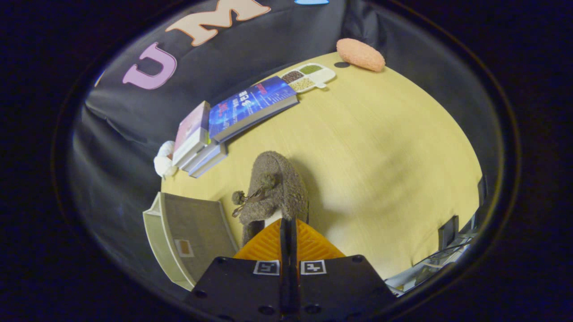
how far is it the spot at pixel <216, 221> to the spot at pixel <370, 252>
Use mm.

348 millimeters

How far is the spot at pixel <173, 121> from where the picture was taken (mm)?

610 millimeters

What's the length of the vector from the spot at pixel <289, 149> to the spot at pixel <310, 197> (mm)?

133 millimeters

Give me the depth of the spot at pixel <289, 149>. Use mm.

334 millimeters

Could you work out the distance between the spot at pixel <313, 143> and the spot at pixel <186, 124> (mm)?

462 millimeters

What distance separates the spot at pixel <216, 221> from the camera (mm)?

306 millimeters

I want to know how far the spot at pixel <310, 197> is from the camera. Use mm.

279 millimeters

How far into the scene is the spot at pixel <370, 252>, counting from the camera (mm)?

199 millimeters

